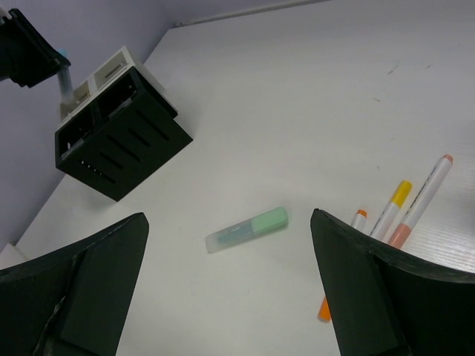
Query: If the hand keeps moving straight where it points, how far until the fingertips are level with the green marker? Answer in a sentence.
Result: Projected onto the approach axis, the distance from the fingertips to the green marker comes to 10.8 cm.
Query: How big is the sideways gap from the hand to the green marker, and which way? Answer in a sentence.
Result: Lining my fingers up with the green marker takes a sideways move of 1.7 cm right.
